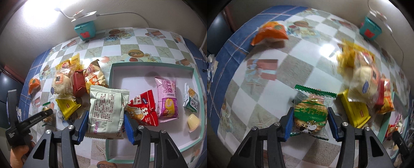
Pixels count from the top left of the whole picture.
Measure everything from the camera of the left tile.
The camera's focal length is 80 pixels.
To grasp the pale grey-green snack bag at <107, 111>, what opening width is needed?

The physical width of the pale grey-green snack bag at <107, 111> comes out to 48 millimetres.

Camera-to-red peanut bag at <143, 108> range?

The photo places the red peanut bag at <143, 108> at a depth of 134 millimetres.

